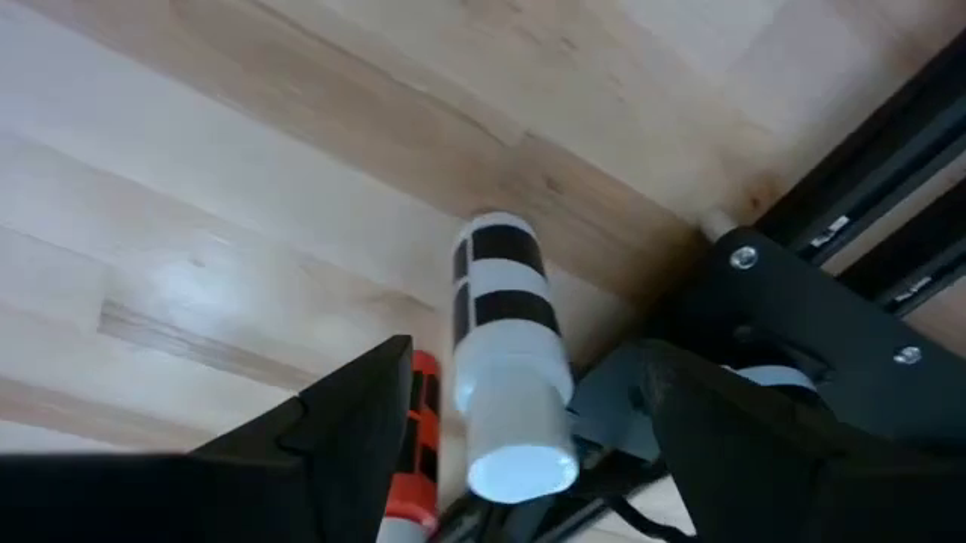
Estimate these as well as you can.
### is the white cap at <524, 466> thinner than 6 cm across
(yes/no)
Yes.

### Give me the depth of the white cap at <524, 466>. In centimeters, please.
About 11.9 cm from the camera.

